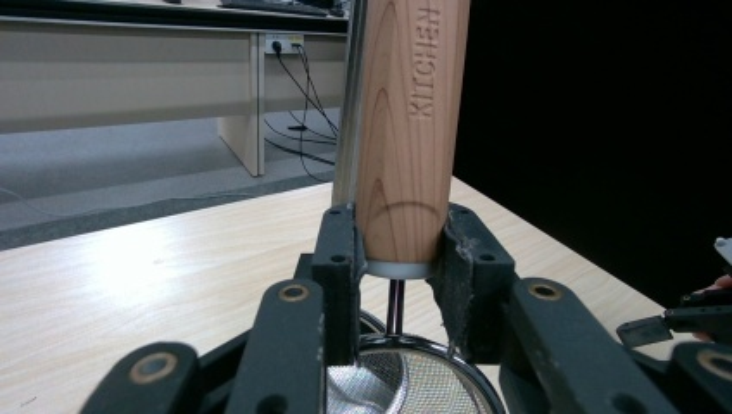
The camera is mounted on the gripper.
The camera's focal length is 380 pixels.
How much extra distance from the camera does pixel (113, 66) have compared with the wooden-handled strainer at (413, 130) (cm)? Approx. 119.4 centimeters
Guess how far pixel (605, 211) is from the lens. Give it in cm. Approx. 101.9 centimeters
Judging from the image, how far is the wooden-handled strainer at (413, 130) from pixel (646, 252) (cm)? Approx. 113.8 centimeters
